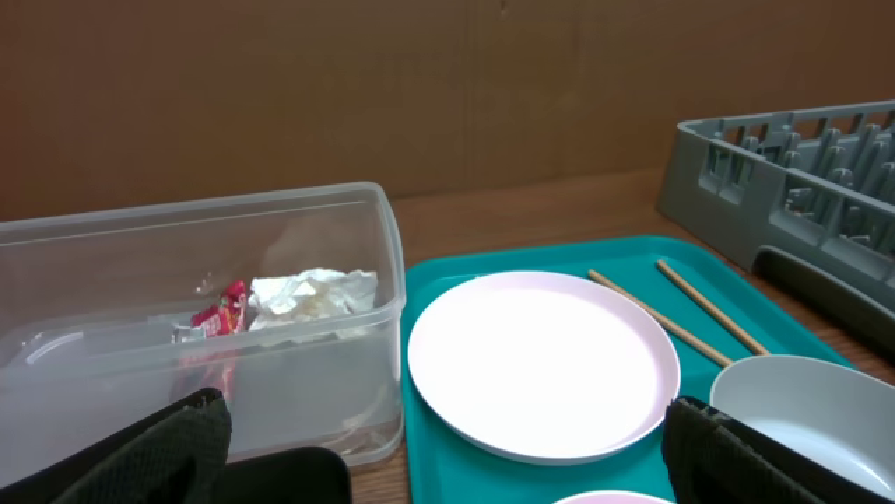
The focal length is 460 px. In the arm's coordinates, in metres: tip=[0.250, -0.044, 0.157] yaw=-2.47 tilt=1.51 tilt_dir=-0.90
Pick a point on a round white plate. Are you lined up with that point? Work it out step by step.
Round white plate: at (541, 357)
Going straight down, the gripper lands: below the picture
Gap right in the picture: about 0.066 m
Gap up in the picture: about 0.190 m
Picture right, in the arm's axes = (cos(yaw), sin(yaw)) = (cos(-2.47), sin(-2.47)) = (-0.783, -0.622)
Picture up, in the arm's axes = (-sin(yaw), cos(yaw)) = (0.622, -0.783)
Move = gap right * picture right + gap up * picture up = 0.066 * (-0.783, -0.622) + 0.190 * (0.622, -0.783) = (0.067, -0.190) m
New position = tip + move = (0.250, -0.044) + (0.067, -0.190) = (0.317, -0.234) m
Length of the move = sqrt(0.067^2 + (-0.190)^2) = 0.201 m
Lined up (within 0.02 m)? 0.201 >= 0.02, so no
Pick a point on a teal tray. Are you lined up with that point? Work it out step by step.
Teal tray: at (457, 475)
Going straight down, the gripper lands: below the picture
Gap right in the picture: about 0.001 m
Gap up in the picture: about 0.100 m
Picture right, in the arm's axes = (cos(yaw), sin(yaw)) = (cos(-2.47), sin(-2.47)) = (-0.783, -0.622)
Picture up, in the arm's axes = (-sin(yaw), cos(yaw)) = (0.622, -0.783)
Move = gap right * picture right + gap up * picture up = 0.001 * (-0.783, -0.622) + 0.100 * (0.622, -0.783) = (0.061, -0.079) m
New position = tip + move = (0.250, -0.044) + (0.061, -0.079) = (0.311, -0.123) m
Length of the move = sqrt(0.061^2 + (-0.079)^2) = 0.100 m
Lined up (within 0.02 m)? 0.100 >= 0.02, so no
